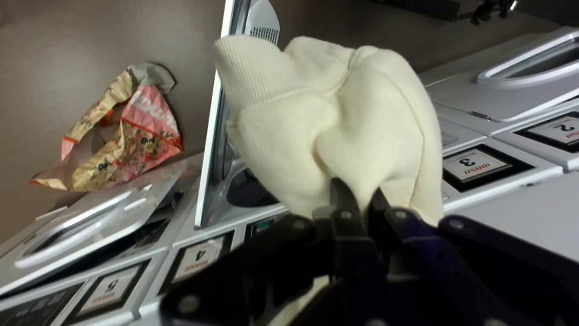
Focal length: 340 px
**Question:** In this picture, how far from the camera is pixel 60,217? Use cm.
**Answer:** 120.1 centimeters.

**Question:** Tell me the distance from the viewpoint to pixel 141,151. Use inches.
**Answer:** 56.1 inches.

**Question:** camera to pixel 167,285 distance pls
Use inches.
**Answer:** 21.6 inches.

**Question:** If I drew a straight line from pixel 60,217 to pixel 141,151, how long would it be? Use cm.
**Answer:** 38.2 centimeters.

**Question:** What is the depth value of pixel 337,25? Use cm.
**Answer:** 137.5 centimeters.

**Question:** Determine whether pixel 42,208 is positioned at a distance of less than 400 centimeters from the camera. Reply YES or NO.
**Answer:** YES.

